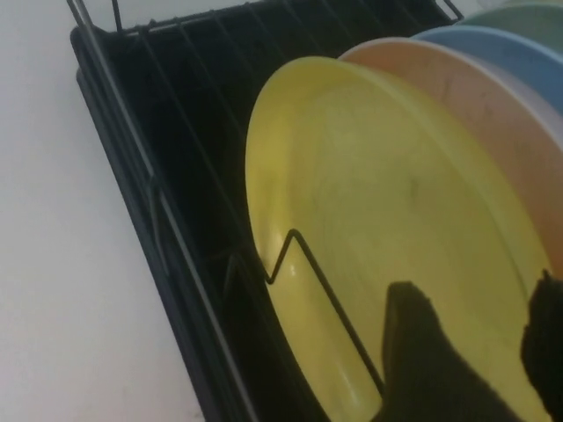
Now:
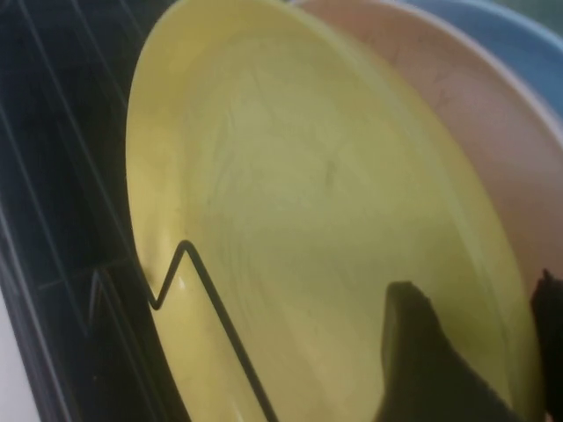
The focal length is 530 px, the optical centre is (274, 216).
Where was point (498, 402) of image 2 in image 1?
on the gripper
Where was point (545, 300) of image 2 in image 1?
on the gripper
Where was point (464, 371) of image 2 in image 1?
on the gripper
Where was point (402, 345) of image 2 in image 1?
on the gripper
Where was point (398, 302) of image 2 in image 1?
on the gripper
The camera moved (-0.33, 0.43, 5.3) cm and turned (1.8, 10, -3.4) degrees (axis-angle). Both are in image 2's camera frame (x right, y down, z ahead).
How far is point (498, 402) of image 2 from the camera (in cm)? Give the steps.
Same point in image 1: it moves with the camera, so can't triangulate
Depth by eye ≈ 6.9 cm
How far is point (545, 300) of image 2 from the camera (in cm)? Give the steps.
Same point in image 1: it moves with the camera, so can't triangulate
Depth by eye ≈ 11.1 cm
